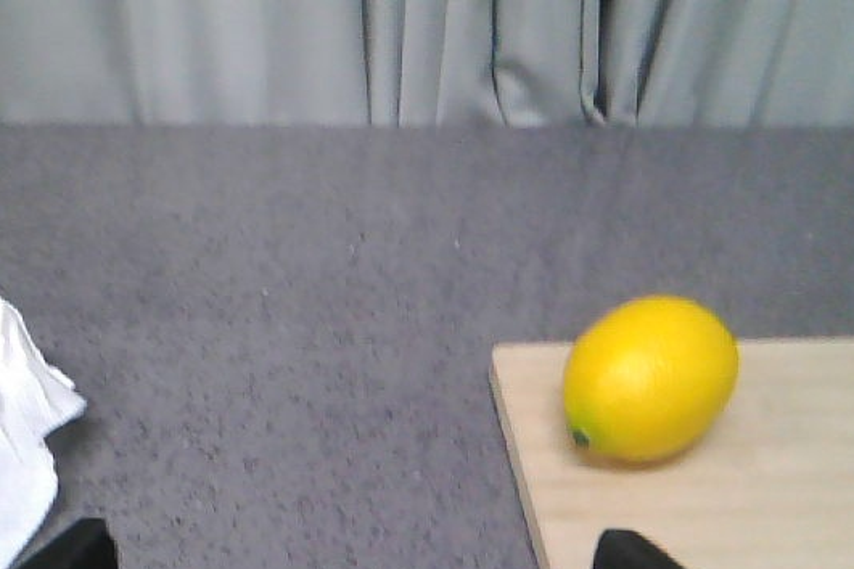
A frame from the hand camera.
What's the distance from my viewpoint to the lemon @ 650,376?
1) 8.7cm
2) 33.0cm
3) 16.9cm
2
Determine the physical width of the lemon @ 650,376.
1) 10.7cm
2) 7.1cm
2
